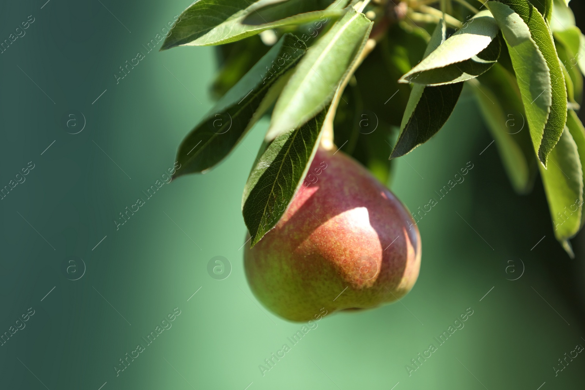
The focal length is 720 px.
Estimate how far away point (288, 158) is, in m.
0.240
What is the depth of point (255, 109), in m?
0.282
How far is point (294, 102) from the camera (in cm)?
20.4
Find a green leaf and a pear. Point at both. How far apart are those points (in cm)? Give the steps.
Green leaf: at (238, 109), depth: about 28.1 cm
Pear: at (335, 244), depth: about 26.7 cm
Gap in the image plane: about 6.4 cm
Depth gap = 28.1 - 26.7 = 1.4 cm
Distance = sqrt(gap in the image plane^2 + depth gap^2) = sqrt(6.4^2 + 1.4^2) = 6.6 cm
